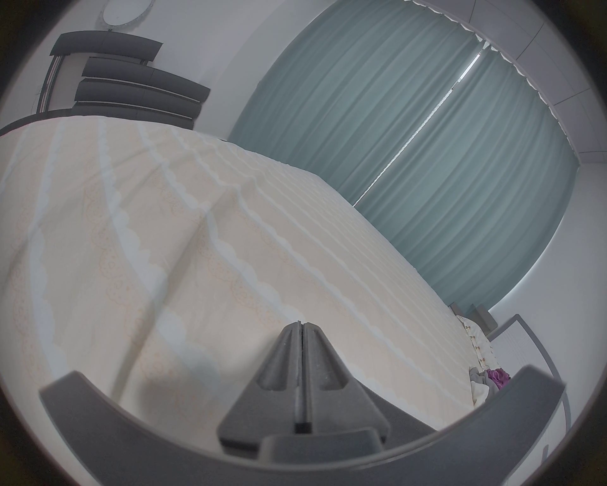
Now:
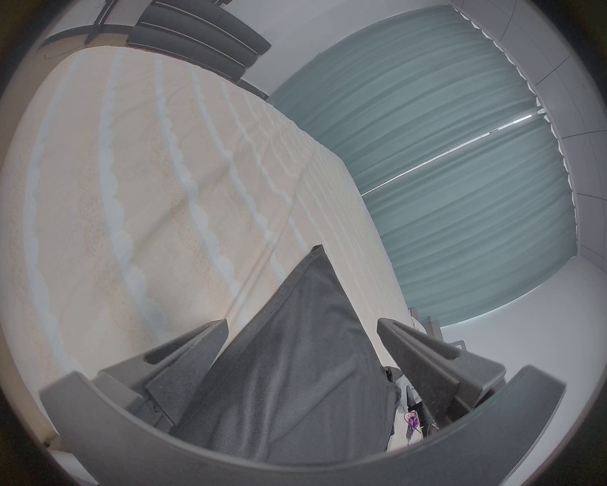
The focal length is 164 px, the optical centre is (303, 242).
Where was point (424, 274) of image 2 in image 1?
[452, 263]
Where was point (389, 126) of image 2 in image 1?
[354, 124]
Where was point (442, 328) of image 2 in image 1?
[490, 311]
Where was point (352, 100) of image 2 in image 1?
[307, 114]
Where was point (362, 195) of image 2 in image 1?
[354, 205]
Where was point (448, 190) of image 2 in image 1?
[441, 162]
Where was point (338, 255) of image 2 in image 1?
[351, 329]
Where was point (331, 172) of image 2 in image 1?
[304, 188]
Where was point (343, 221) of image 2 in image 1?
[341, 251]
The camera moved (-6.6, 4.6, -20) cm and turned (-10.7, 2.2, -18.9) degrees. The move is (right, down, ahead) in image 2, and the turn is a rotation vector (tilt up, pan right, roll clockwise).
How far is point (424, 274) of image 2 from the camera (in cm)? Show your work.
Match in image 1: (452, 263)
Lens distortion: too large to triangulate
Depth ≈ 139.9 cm
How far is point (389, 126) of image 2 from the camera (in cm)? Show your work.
Match in image 1: (354, 124)
Lens distortion: too large to triangulate
Depth ≈ 120.8 cm
